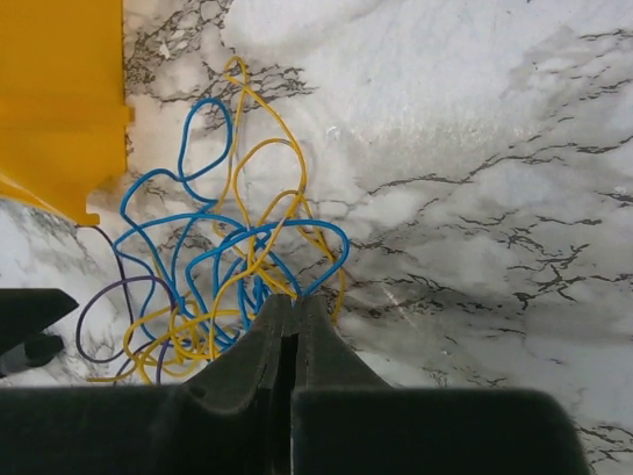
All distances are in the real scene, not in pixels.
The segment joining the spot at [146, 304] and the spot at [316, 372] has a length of 8 inches.
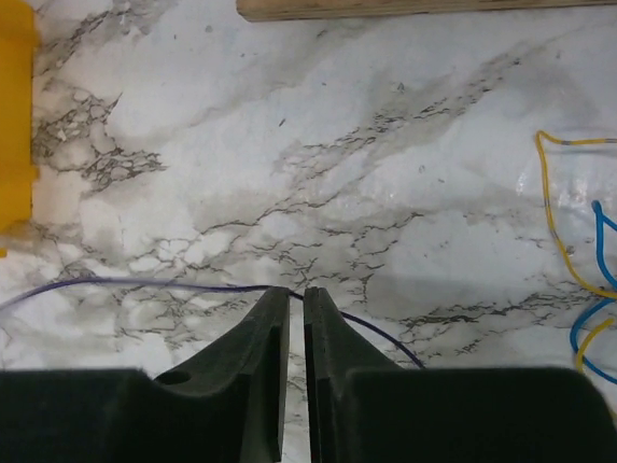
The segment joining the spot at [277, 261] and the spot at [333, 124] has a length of 3 inches.
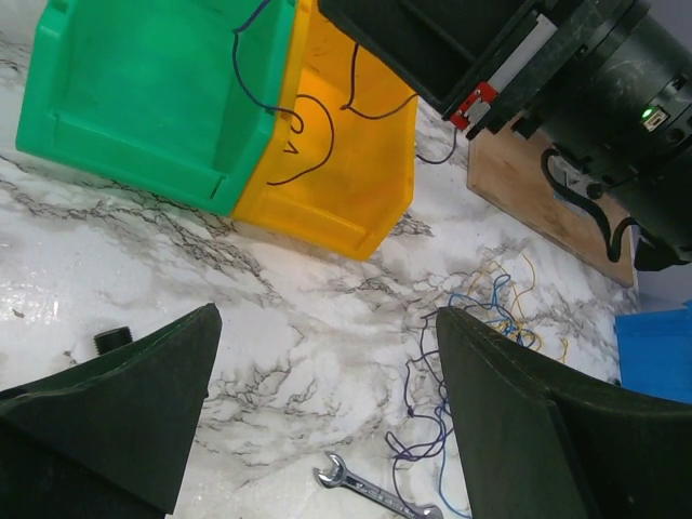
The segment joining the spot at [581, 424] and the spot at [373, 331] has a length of 13 inches.
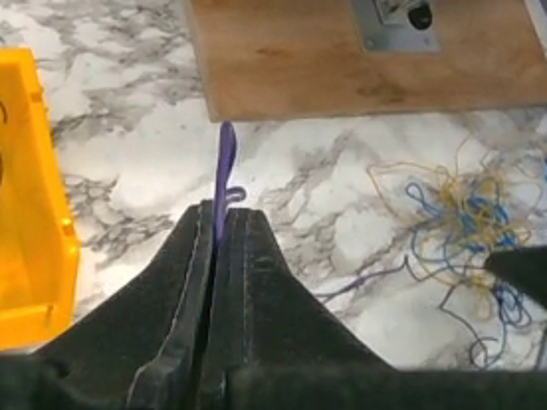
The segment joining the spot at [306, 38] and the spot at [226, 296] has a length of 25 inches.
